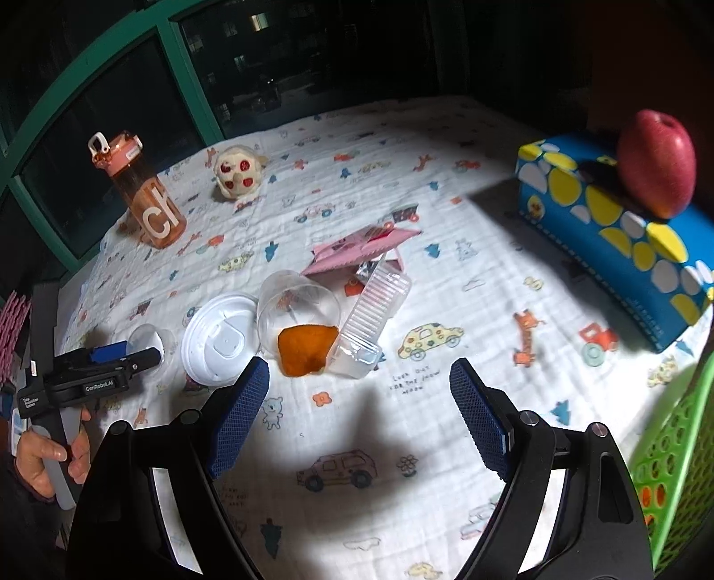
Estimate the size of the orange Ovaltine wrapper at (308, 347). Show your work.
Real size: about 3.7 cm
Edge pixels: (308, 324), (308, 373)
Apparent size = 373 - 324 = 49 px
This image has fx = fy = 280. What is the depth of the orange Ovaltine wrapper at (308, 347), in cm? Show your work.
Depth = focal length * real size / apparent size = 280 * 3.7 / 49 = 21.1 cm
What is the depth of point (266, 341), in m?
0.226
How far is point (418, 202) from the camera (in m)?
0.306
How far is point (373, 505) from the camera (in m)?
0.133
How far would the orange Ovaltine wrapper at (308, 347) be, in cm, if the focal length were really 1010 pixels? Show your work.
Depth = focal length * real size / apparent size = 1010 * 3.7 / 49 = 76.3 cm
